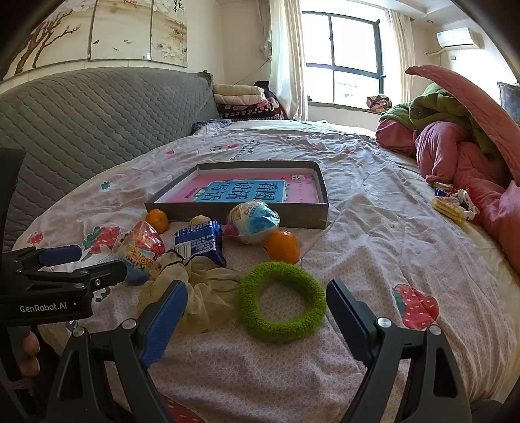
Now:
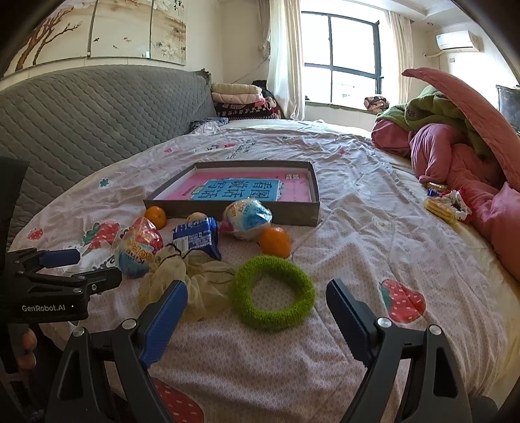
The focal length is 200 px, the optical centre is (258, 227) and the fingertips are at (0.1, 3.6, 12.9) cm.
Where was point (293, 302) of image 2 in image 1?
[304, 312]
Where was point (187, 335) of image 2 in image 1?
[190, 348]
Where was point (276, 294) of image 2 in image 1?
[285, 302]
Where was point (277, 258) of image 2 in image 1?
[286, 264]
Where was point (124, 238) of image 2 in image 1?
[124, 242]
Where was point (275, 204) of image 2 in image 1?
[282, 206]
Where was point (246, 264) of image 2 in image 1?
[253, 271]
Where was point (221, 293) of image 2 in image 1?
[226, 303]
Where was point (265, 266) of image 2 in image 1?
[273, 273]
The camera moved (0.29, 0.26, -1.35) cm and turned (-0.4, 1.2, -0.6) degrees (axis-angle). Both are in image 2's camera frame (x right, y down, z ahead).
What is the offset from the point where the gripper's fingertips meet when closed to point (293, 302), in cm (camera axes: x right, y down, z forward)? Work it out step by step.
In image 1: (304, 312)
Lens distortion: small
With the camera's turn undone = (304, 312) rotated by (0.4, -1.2, 0.6) degrees = (299, 310)
Shift in y = 310 − 302 = 8 px, too small to triangulate
Depth ≈ 17.7 cm
Right of the camera ≈ 3.3 cm
Down from the camera ≈ 7.0 cm
From the fingertips = (right, down, depth) − fingertips = (3.3, 7.0, 17.7) − (0.1, 3.6, 12.9) = (3.2, 3.4, 4.8) cm
Is that point where the fingertips would close? no
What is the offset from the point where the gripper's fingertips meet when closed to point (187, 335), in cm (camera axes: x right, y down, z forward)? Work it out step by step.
In image 1: (190, 348)
Lens distortion: too large to triangulate
Depth ≈ 14.3 cm
Right of the camera ≈ -6.0 cm
Down from the camera ≈ 9.1 cm
From the fingertips = (right, down, depth) − fingertips = (-6.0, 9.1, 14.3) − (0.1, 3.6, 12.9) = (-6.1, 5.5, 1.4) cm
Is that point where the fingertips would close? no
